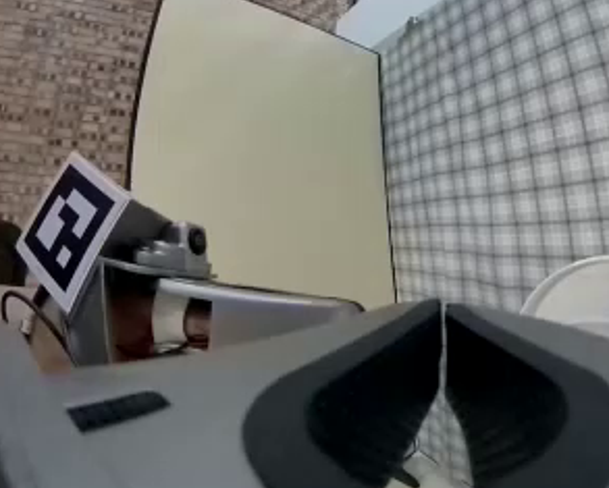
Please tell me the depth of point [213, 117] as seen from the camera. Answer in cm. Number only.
93.3

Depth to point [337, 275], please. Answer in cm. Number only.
115.5

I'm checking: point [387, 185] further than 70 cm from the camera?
Yes.

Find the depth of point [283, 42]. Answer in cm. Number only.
98.6

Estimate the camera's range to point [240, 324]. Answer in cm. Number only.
15.3

